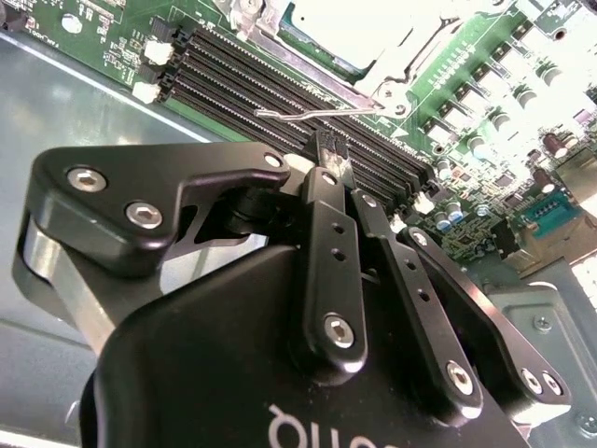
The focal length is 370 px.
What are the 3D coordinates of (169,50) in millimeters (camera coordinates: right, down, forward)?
(-54, -72, 155)

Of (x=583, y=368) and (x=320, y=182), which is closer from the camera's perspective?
(x=320, y=182)

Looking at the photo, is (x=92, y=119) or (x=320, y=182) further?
(x=92, y=119)

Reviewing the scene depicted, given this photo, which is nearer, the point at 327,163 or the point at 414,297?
the point at 414,297

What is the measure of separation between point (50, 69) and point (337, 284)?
17.1 centimetres

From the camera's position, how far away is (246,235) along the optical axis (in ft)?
0.390

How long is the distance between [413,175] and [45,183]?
177mm

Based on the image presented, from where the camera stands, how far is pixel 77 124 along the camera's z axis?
15.7 centimetres

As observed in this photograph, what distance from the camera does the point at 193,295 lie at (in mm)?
69

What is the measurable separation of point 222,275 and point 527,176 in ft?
0.634

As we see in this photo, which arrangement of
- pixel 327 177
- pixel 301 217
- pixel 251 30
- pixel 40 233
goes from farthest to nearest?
pixel 251 30
pixel 327 177
pixel 301 217
pixel 40 233

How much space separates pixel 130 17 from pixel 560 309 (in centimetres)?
24.8

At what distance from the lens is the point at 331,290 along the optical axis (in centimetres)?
7.8

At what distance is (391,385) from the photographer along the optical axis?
7.3cm

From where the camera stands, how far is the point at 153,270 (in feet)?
0.247

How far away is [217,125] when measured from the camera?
0.194 meters

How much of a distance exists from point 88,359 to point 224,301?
0.214ft

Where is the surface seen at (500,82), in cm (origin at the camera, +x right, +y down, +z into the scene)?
(9.0, -6.2, 16.2)

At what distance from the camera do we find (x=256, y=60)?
169 mm

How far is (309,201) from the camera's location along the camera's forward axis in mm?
110

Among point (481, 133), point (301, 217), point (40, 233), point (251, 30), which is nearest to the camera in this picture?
point (40, 233)

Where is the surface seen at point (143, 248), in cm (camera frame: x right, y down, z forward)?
(-2.9, 0.5, 6.9)

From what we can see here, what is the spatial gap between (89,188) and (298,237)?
51 mm
